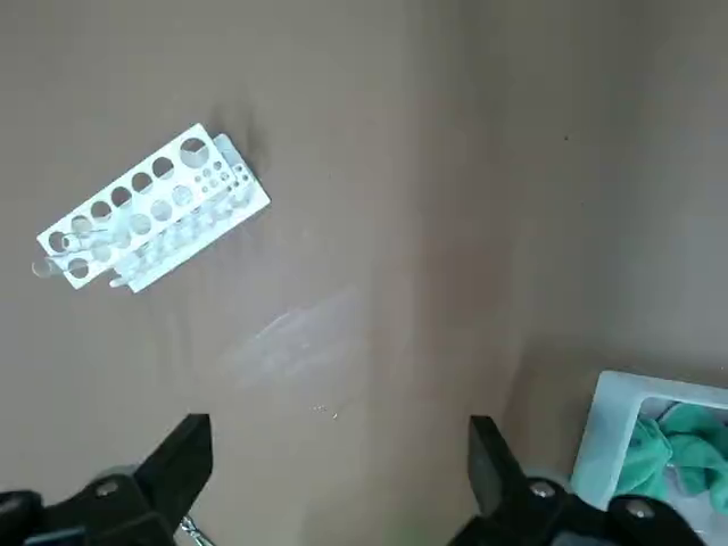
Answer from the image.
[request] Along the tool's pointing axis, how far past the tip is the white test-tube rack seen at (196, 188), in mm? Answer in JSON.
[reply] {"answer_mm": 317}
[request] Is the white test-tube rack rightward of where the gripper currently is? Answer in JSON.
[reply] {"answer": false}
[request] Give the up/down error between the gripper's forward axis and the white test-tube rack, measured in the wrist camera view. (Unit: mm) Answer in JSON. Count down as positive.
[reply] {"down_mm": -106}
